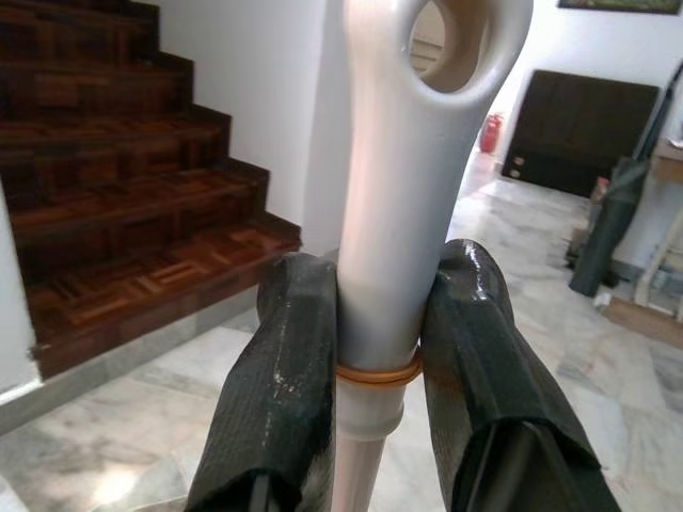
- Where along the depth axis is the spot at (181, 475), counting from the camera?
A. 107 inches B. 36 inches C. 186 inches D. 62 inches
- B
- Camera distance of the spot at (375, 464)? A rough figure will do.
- 5 inches.
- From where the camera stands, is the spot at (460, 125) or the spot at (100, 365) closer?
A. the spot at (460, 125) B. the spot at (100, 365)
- A
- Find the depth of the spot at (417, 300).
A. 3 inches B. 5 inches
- A
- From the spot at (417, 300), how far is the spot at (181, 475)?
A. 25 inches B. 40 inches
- B
